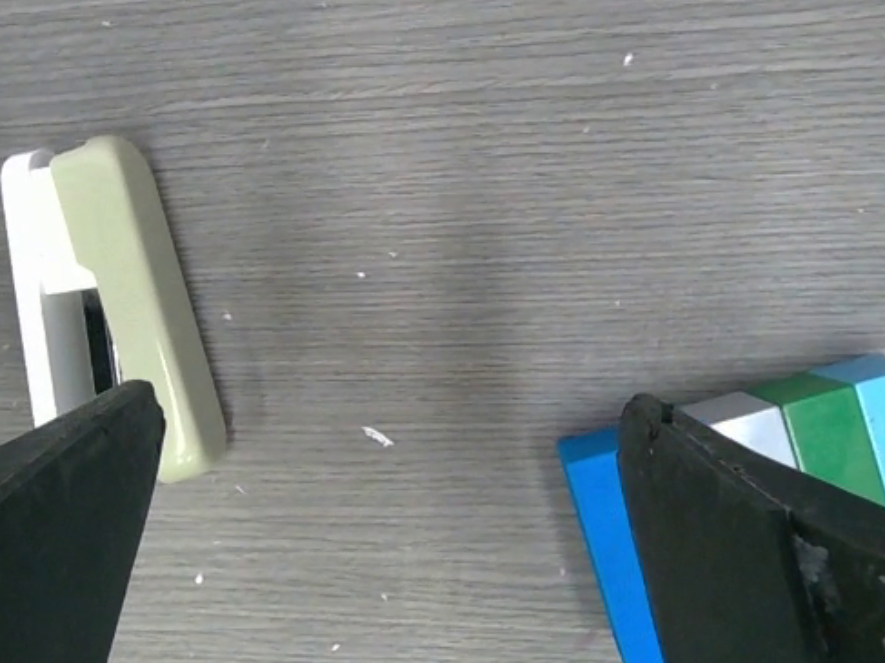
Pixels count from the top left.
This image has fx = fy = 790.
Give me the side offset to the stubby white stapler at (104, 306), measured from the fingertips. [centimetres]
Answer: 8.3 centimetres left
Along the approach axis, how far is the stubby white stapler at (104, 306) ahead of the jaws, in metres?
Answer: ~0.066 metres
